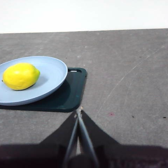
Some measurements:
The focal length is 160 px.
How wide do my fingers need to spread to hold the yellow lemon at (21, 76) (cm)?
7.5
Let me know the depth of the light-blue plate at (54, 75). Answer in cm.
38.7
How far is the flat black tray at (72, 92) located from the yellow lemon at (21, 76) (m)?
0.111
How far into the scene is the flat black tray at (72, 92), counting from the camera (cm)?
34.0
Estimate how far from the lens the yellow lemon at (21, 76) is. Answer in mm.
328
